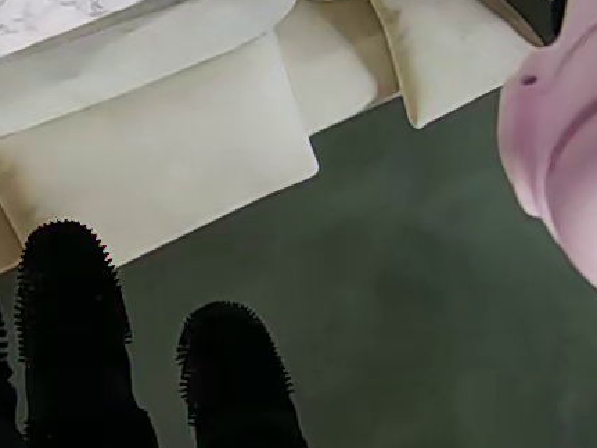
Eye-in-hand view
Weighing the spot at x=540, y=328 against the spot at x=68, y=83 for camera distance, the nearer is the spot at x=68, y=83.
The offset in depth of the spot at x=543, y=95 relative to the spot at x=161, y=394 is -513 mm.
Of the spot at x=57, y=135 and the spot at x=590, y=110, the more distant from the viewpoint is the spot at x=57, y=135.
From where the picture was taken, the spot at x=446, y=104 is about 853 mm away.
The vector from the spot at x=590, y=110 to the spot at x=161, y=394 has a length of 573 mm.
